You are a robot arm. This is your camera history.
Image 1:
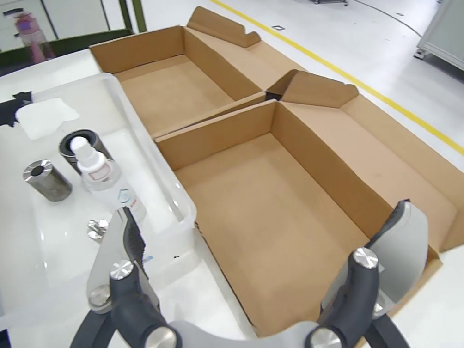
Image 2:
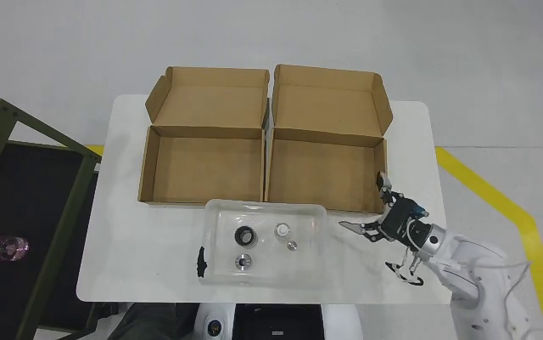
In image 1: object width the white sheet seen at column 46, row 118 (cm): 4.6
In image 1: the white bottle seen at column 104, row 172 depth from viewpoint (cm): 22.6
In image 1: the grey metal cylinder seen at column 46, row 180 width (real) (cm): 3.7
